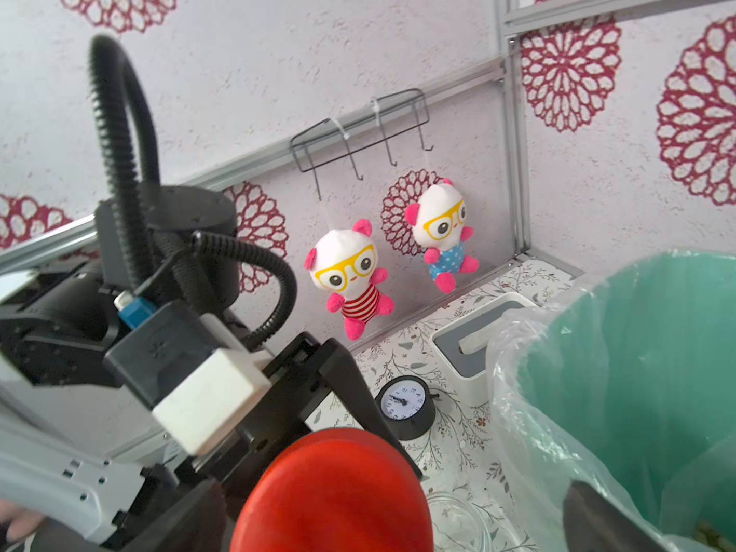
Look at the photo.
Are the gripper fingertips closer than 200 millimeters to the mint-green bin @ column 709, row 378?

nope

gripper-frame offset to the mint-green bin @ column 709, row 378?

right by 268 millimeters, down by 98 millimeters, forward by 180 millimeters

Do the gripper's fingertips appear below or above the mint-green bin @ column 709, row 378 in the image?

below

